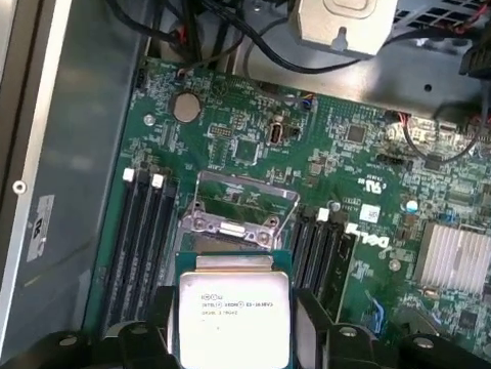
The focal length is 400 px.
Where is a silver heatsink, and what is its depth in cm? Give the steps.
Location: (455, 255)
Endpoints: (421, 252), (488, 267)
Span in pixels = sqrt((488 - 421)^2 + (267 - 252)^2) = 69 px
Physical span ≈ 4.7 cm
Distance = focal length * physical span / span in pixels = 400 * 4.7 / 69 = 27.2 cm
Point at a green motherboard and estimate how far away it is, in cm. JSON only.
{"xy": [359, 159], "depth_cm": 28.8}
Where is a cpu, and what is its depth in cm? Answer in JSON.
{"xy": [233, 326], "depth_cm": 13.9}
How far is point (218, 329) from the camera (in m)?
0.14
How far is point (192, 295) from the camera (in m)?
0.14
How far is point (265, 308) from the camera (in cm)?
13.9
